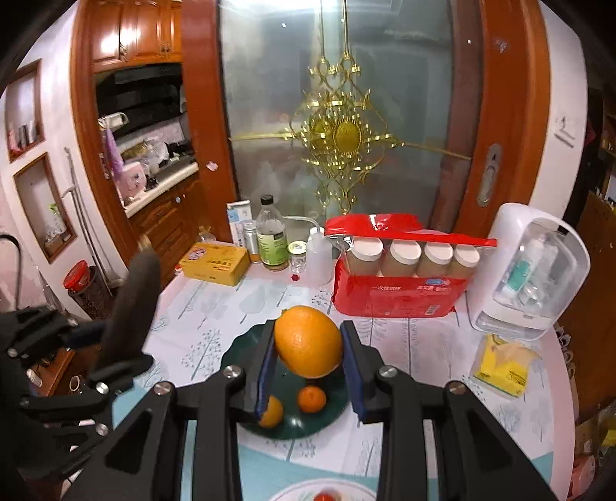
Question: Give the 3D coordinates of the banana relative to the camera origin, in cm, with the axis convention x forward, y left, z up.
Answer: (12.1, 11.6, -2.8)

